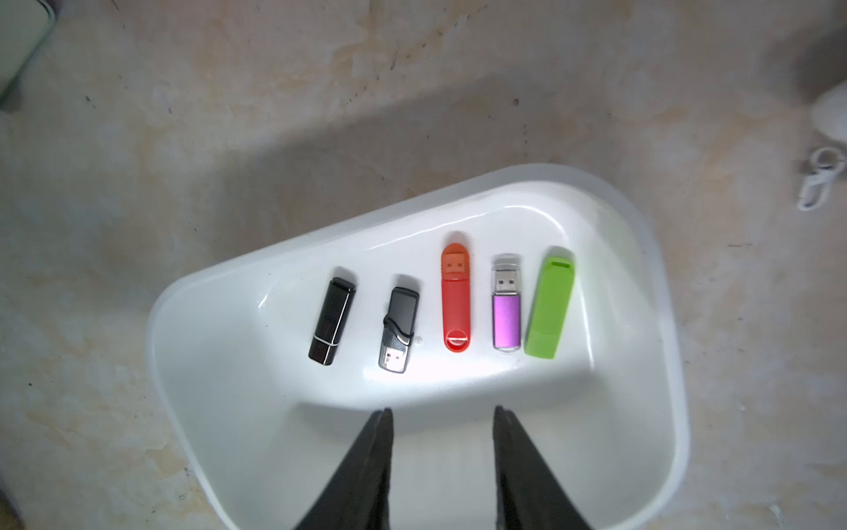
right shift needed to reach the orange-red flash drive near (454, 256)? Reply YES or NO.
YES
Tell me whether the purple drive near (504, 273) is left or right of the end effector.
right
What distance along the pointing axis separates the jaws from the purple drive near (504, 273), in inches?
3.6in
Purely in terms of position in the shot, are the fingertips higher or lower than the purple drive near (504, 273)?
lower
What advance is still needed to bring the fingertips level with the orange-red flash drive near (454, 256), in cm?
9.6cm
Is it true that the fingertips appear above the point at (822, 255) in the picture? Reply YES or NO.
NO
